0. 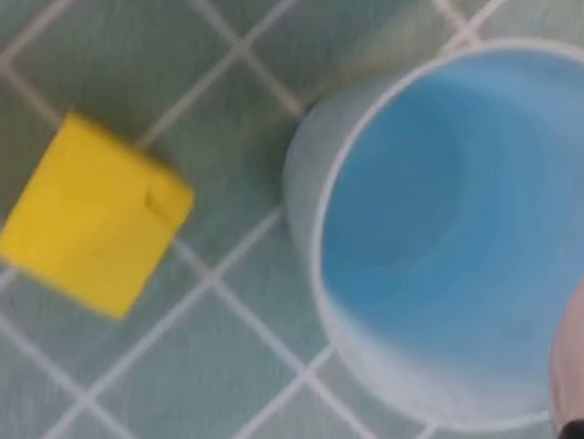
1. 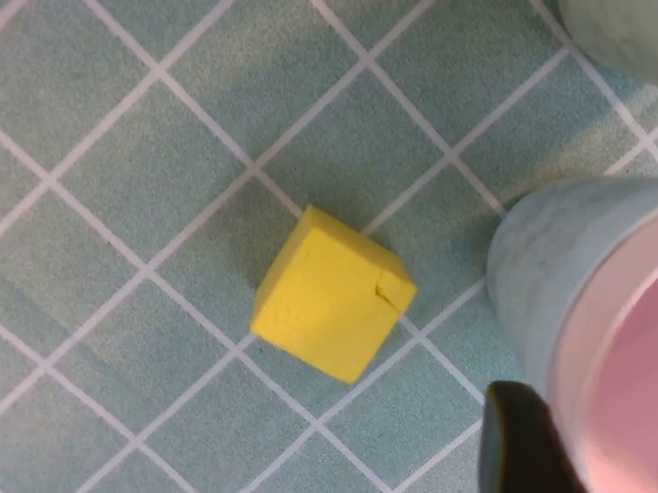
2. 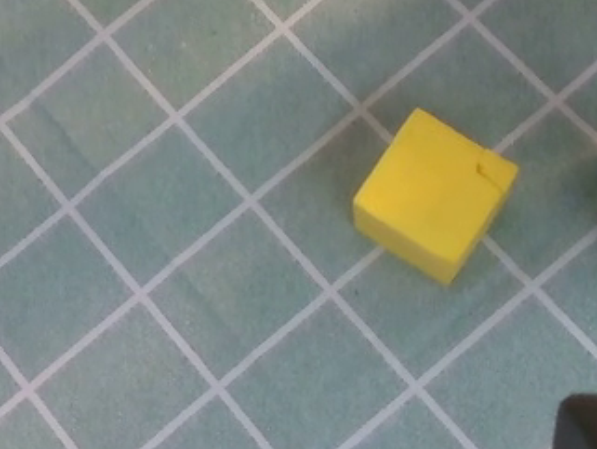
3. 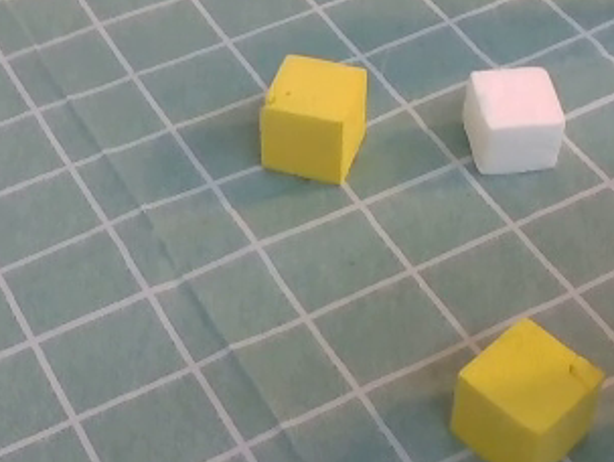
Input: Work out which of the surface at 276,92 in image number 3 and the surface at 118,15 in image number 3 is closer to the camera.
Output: The surface at 276,92 in image number 3
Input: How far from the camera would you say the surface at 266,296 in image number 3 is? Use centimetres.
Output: Around 47.6 centimetres
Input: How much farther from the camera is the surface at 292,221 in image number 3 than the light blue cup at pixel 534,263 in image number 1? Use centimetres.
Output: 33.2 centimetres
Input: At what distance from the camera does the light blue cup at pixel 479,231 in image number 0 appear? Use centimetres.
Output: Around 27.5 centimetres
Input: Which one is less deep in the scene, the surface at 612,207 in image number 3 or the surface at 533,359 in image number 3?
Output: The surface at 533,359 in image number 3
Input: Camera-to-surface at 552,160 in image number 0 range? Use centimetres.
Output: Around 24.4 centimetres
